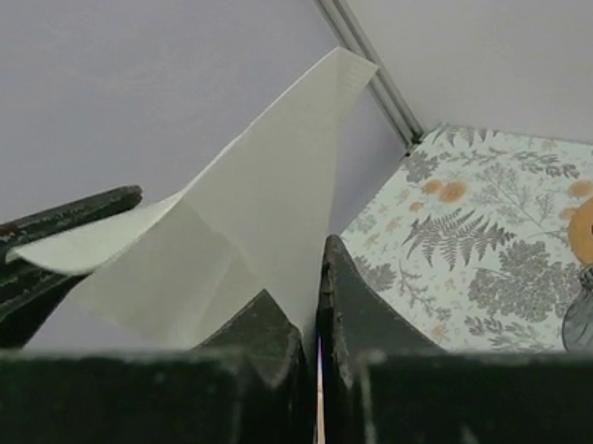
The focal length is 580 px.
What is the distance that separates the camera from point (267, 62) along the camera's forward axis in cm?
81.4

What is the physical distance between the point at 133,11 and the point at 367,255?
44.1 centimetres

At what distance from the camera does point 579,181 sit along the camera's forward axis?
0.674 metres

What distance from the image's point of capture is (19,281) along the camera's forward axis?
0.382ft

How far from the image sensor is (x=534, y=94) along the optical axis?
2.335 feet

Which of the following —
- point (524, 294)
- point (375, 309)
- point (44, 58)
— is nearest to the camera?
point (375, 309)

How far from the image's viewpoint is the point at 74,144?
70.4 centimetres

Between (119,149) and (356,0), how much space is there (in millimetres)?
392

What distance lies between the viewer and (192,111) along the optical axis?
0.772 m

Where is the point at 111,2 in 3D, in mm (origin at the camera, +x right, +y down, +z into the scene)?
(-222, -264, 685)

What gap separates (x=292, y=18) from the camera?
81.9 centimetres

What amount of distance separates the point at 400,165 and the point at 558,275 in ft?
1.159

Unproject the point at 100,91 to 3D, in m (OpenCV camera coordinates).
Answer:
(-0.238, -0.159, 0.704)

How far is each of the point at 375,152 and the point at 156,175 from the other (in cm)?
37.7

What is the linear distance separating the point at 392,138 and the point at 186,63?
0.385 metres

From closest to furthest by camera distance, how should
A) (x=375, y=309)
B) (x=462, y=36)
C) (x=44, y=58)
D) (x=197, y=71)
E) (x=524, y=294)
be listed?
(x=375, y=309), (x=524, y=294), (x=44, y=58), (x=462, y=36), (x=197, y=71)

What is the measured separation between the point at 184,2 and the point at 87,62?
14.7cm

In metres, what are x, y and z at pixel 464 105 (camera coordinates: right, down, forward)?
(0.249, -0.173, 0.832)

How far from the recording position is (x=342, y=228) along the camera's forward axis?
0.945 metres

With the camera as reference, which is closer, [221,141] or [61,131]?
[61,131]

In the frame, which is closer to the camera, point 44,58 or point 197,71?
point 44,58

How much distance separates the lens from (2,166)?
667 mm

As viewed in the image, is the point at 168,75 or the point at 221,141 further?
the point at 221,141
